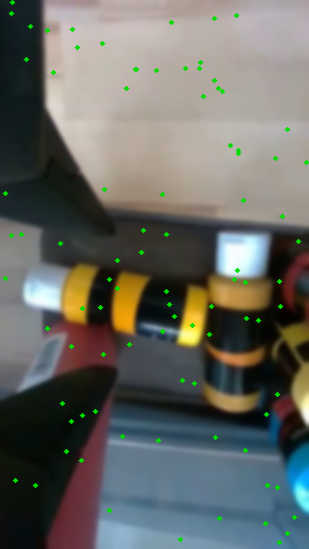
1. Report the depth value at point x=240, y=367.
about 14.9 centimetres
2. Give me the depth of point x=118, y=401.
about 20.8 centimetres
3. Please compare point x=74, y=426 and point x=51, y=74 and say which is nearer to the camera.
point x=74, y=426
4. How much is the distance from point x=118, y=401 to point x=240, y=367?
about 10.4 centimetres
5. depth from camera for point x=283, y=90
about 14.7 centimetres
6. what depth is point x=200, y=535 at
about 24.6 centimetres
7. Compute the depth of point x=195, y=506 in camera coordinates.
about 23.6 centimetres
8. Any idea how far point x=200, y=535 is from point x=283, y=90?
about 34.6 centimetres
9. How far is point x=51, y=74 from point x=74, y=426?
about 17.7 centimetres
